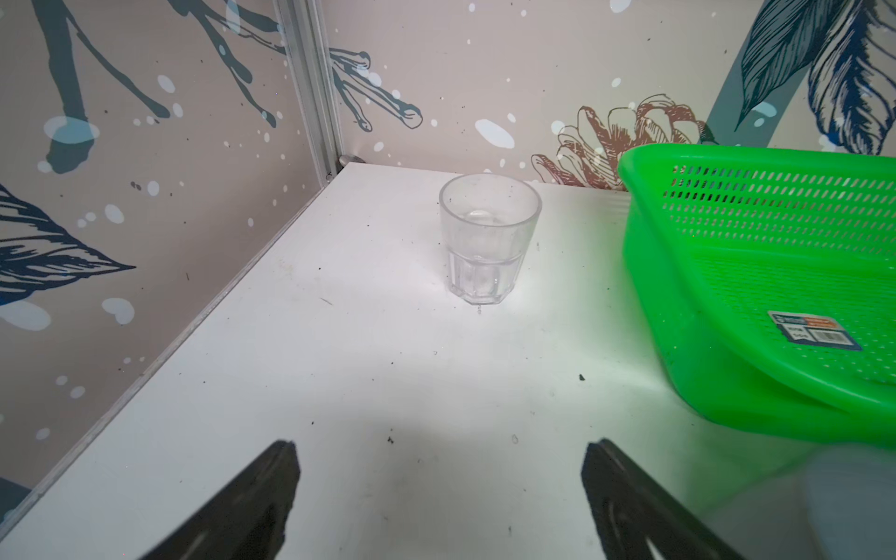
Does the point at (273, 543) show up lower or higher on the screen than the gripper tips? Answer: lower
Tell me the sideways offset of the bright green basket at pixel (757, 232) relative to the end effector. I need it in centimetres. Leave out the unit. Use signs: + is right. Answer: 32.5
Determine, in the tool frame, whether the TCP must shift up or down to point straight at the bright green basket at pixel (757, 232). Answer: down
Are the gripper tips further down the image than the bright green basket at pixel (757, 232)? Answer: yes
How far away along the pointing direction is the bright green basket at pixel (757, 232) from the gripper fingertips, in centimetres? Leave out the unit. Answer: 24.4
